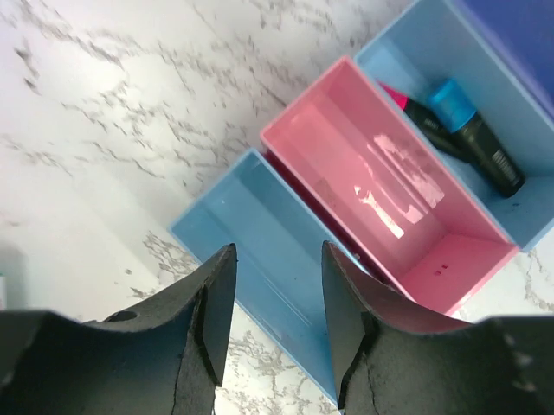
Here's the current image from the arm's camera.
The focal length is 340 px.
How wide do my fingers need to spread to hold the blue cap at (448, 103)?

Around 2.6 cm

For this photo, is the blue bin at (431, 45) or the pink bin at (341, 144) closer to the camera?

The blue bin

